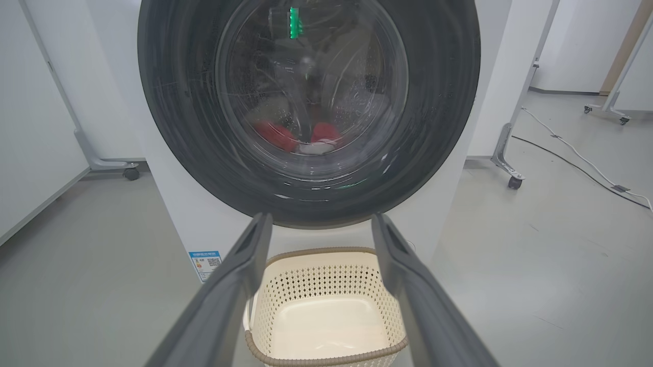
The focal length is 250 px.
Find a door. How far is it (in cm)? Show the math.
Position in the image: (178, 128)
Endpoints: (151, 114), (469, 114)
Apparent size = 469 - 151 = 318 px
Real size ≈ 44.6 cm
Depth = focal length * real size / apparent size = 250 * 44.6 / 318 = 35.1 cm
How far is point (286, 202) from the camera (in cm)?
42.7
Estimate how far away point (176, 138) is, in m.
0.35
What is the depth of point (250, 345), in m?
0.35
